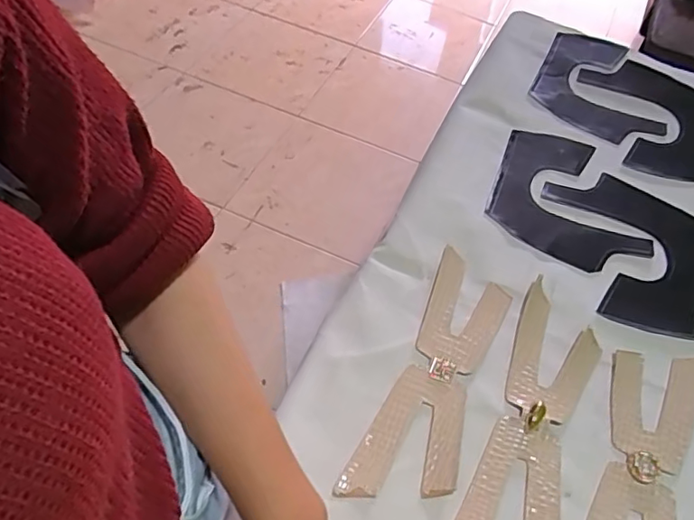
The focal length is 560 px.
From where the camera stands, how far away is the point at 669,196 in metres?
0.608

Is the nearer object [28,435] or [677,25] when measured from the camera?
[28,435]

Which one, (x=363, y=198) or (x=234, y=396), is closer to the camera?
(x=234, y=396)

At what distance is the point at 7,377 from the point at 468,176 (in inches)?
20.56

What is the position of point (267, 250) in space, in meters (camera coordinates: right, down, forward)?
(-0.192, -0.027, 1.438)

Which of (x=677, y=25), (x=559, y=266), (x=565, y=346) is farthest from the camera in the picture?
(x=677, y=25)

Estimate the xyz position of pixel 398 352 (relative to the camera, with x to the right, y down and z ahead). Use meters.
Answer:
(0.047, 0.080, 0.498)

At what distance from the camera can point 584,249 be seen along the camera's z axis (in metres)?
0.561

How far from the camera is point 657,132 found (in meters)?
0.660

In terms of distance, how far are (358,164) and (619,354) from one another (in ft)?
3.904

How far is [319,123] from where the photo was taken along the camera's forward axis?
5.556 feet

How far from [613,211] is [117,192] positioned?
506mm

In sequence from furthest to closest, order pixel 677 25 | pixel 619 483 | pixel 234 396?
pixel 677 25, pixel 619 483, pixel 234 396

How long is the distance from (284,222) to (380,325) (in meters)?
0.978

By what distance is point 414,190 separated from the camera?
59.6 centimetres

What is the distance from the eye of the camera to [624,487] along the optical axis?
1.433ft

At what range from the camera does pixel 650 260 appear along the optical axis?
0.555 m

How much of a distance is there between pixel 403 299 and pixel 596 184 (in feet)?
0.911

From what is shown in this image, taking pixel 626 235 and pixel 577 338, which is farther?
pixel 626 235

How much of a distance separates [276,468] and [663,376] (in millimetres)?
348

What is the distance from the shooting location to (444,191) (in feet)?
1.951

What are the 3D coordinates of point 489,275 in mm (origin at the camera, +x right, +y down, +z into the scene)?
(139, 15, 538)

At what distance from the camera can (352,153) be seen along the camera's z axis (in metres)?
1.637
